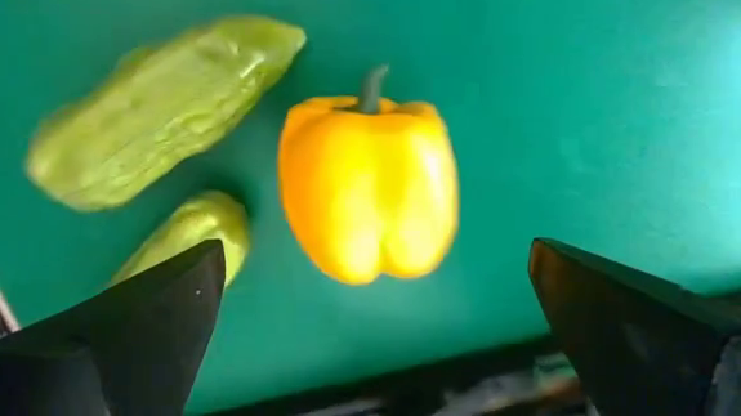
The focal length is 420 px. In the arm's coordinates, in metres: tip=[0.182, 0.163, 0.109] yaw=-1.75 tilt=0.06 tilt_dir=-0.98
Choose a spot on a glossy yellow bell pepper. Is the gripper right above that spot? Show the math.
Glossy yellow bell pepper: pixel (369, 191)
Where the gripper would land: (362, 190)
Gap right in the image ≈ 0.003 m
Gap up in the image ≈ 0.000 m
Image right, in the arm's axes = (cos(yaw), sin(yaw)) = (cos(-1.75), sin(-1.75)) = (-0.178, -0.984)
Image up, in the arm's axes = (-sin(yaw), cos(yaw)) = (0.984, -0.178)
Move = gap right · image right + gap up · image up = 0.003 · (-0.178, -0.984) + 0.000 · (0.984, -0.178) = (-0.001, -0.003) m
Goal = tip + move = (0.182, 0.163) + (-0.001, -0.003) = (0.181, 0.160) m
Length of the move = √((-0.001)² + (-0.003)²) = 0.003 m
Lined up (within 0.02 m)? 0.003 < 0.02, so yes
